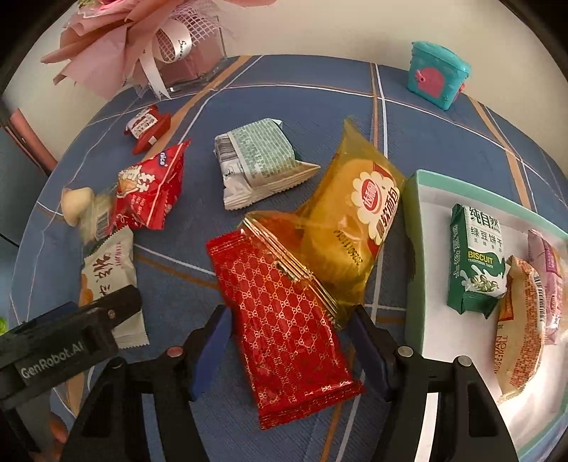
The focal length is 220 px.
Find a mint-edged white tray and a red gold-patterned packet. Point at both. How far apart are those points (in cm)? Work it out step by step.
Mint-edged white tray: at (415, 249), depth ~ 10.9 cm
Red gold-patterned packet: at (284, 320), depth ~ 10.3 cm
Difference in the image plane ~ 8.2 cm
Depth difference = 10.9 - 10.3 = 0.6 cm
Straight-line distance = sqrt(difference in the image plane**2 + depth difference**2) = sqrt(8.2**2 + 0.6**2) = 8.2 cm
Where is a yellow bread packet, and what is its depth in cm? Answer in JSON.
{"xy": [355, 220], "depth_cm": 9.6}
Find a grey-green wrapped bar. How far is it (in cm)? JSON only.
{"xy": [256, 160], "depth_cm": 13.2}
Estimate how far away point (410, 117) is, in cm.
17.8
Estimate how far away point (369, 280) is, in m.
0.12
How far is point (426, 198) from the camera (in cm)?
13.2
